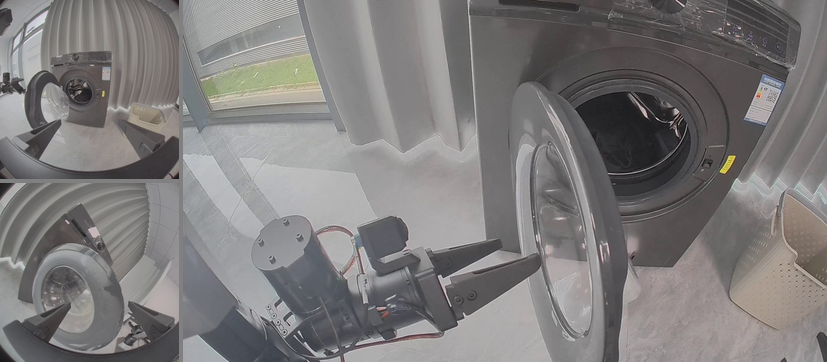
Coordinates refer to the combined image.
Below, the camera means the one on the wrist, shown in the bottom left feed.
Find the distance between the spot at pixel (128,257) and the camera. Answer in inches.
60.4 inches

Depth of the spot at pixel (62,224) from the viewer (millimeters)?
234 millimeters

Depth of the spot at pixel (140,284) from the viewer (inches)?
78.9 inches

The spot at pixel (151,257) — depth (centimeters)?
179.9 centimeters

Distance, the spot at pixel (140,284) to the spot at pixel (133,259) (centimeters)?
118.1 centimeters

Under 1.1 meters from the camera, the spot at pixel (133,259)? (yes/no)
no

